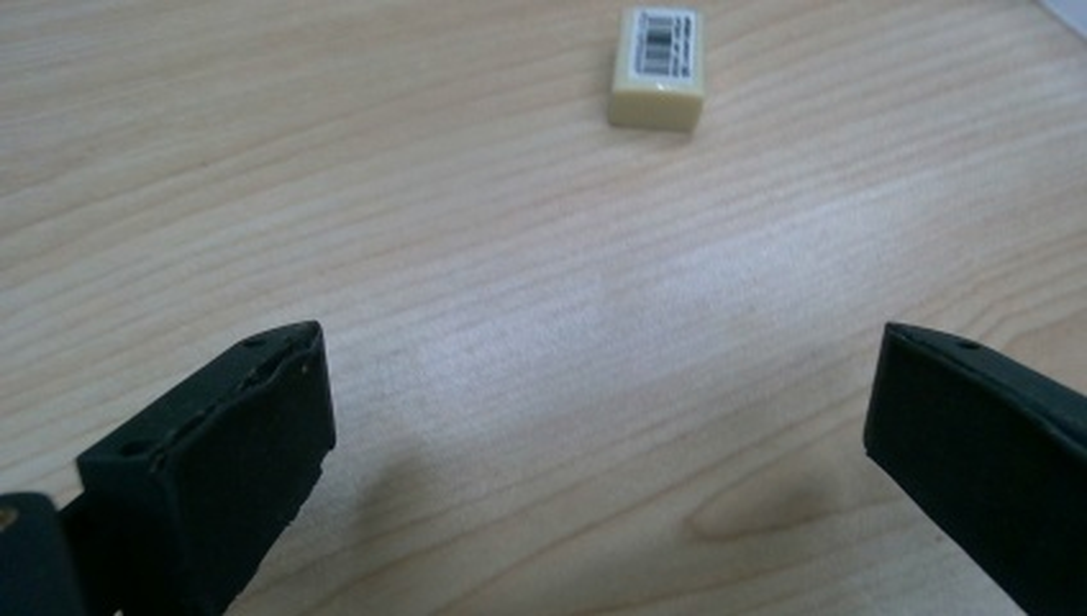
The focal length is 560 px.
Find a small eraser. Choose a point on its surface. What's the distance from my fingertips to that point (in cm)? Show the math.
Where the fingertips would meet: pixel (591, 345), depth ~ 11.4 cm
Small eraser: pixel (657, 83), depth ~ 13.3 cm
Ahead = object depth - fingertip depth = 13.3 - 11.4 = 1.9 cm
Right of the fingertips ~ 1.8 cm
Down from the fingertips ~ -6.2 cm
Total distance = sqrt(ahead**2 + right**2 + down**2) = sqrt(1.9**2 + 1.8**2 + (-6.2)**2) = 6.7 cm
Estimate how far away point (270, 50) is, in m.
0.162
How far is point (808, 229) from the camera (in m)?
0.130
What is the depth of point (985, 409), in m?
0.068
